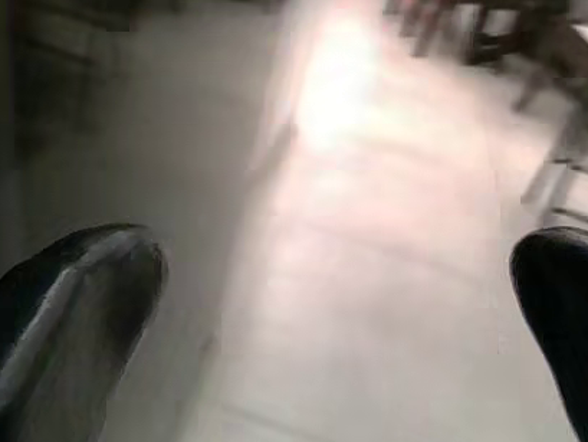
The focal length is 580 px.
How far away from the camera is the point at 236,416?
37.89 inches

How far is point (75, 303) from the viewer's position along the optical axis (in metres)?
0.072

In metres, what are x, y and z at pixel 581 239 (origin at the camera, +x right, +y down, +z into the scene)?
(0.044, 0.003, 0.088)

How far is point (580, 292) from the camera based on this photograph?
85 millimetres

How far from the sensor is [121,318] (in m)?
0.089

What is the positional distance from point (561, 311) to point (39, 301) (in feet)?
0.245

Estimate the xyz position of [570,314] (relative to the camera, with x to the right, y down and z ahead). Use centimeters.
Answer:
(4.2, 1.4, 8.8)

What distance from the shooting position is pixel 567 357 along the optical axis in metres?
0.089

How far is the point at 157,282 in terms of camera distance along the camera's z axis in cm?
10.8

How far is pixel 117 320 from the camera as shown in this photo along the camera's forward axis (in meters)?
0.088

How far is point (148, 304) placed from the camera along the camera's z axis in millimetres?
103

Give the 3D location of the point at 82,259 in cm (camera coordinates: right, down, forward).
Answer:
(-2.8, 0.5, 7.7)

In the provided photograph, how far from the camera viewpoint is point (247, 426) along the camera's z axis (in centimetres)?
95.3
